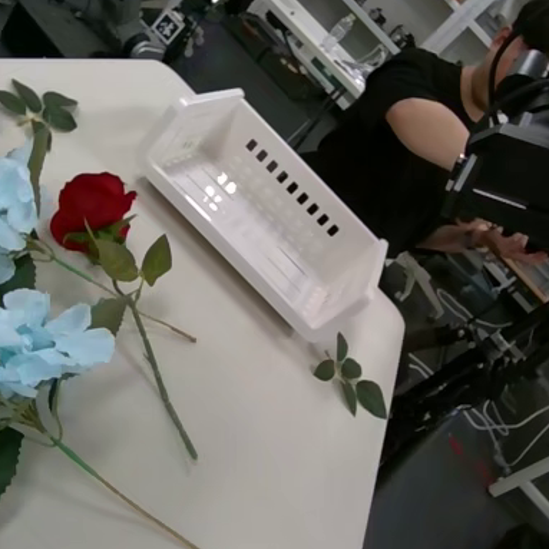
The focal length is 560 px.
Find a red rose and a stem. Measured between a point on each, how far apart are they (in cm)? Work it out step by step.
Red rose: at (93, 199), depth ≈ 56.4 cm
Stem: at (79, 460), depth ≈ 43.2 cm
Offset across the image ≈ 22.4 cm
Depth offset = 56.4 - 43.2 = 13.2 cm
Straight-line distance = sqrt(offset across the image^2 + depth offset^2) = sqrt(22.4^2 + 13.2^2) = 26.0 cm
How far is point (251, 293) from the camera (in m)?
0.788
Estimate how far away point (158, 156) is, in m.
0.785
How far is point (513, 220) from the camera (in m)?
0.400
